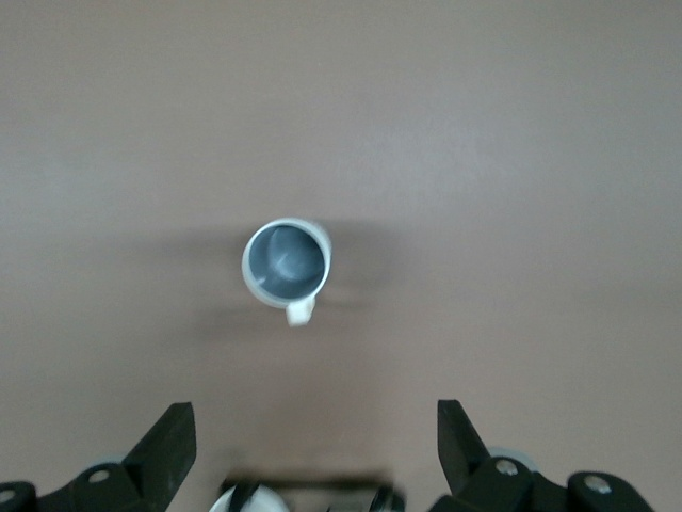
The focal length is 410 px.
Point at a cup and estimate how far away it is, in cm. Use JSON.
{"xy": [288, 255], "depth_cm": 48.2}
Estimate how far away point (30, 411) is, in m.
0.533
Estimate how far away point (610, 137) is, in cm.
45.4
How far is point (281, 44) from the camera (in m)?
0.452
